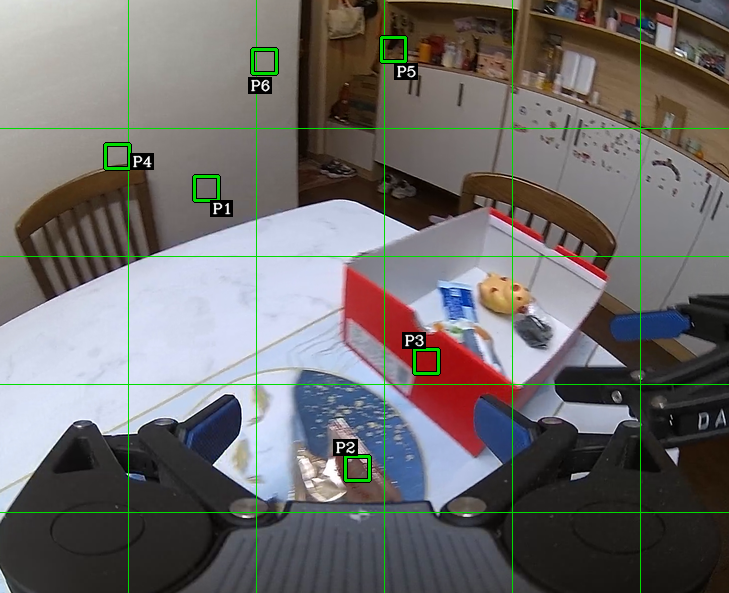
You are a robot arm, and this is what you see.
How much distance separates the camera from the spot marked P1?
Approximately 119cm.
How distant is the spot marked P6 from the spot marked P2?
That's roughly 129cm.
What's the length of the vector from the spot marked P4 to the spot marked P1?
I get 36cm.
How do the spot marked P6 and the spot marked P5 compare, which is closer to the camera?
The spot marked P6 is the nearer one.
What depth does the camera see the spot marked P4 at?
89cm.
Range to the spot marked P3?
I'd estimate 33cm.
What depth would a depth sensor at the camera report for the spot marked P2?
Close to 27cm.
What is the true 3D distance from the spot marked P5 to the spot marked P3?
Just about 268cm.
